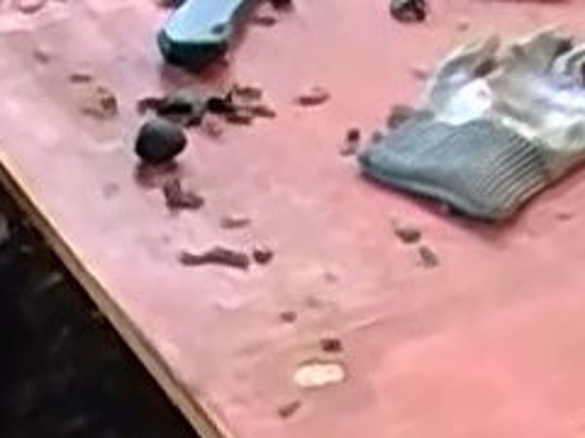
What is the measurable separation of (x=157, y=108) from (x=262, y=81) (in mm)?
62

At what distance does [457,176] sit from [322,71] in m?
0.120

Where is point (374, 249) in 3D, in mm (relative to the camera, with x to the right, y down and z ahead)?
(34, 13, 624)

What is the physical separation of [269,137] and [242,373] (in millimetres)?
174

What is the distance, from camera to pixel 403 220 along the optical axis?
25.23 inches

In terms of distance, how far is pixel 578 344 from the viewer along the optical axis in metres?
0.587

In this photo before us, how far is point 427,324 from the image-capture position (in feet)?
1.943

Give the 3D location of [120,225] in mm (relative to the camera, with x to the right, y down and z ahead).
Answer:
(-73, 3, 621)

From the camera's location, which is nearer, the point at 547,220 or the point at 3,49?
the point at 547,220

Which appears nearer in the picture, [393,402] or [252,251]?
[393,402]

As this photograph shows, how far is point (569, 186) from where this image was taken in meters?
0.669

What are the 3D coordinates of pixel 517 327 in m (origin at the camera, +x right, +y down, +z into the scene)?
(0.090, 0.043, 0.595)

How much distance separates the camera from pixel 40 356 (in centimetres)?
113.3

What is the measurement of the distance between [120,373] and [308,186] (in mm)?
453

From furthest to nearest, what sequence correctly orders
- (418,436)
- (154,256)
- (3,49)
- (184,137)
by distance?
(3,49), (184,137), (154,256), (418,436)

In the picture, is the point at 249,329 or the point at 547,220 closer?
the point at 249,329

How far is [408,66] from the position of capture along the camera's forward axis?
2.473 ft

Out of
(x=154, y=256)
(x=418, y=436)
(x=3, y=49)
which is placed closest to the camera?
(x=418, y=436)

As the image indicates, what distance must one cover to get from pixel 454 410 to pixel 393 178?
0.143 meters

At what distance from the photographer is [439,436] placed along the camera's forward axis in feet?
1.762

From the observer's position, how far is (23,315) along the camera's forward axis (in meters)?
1.221

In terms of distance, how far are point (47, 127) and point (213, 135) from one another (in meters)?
0.077

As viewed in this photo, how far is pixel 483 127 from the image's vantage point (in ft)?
2.239
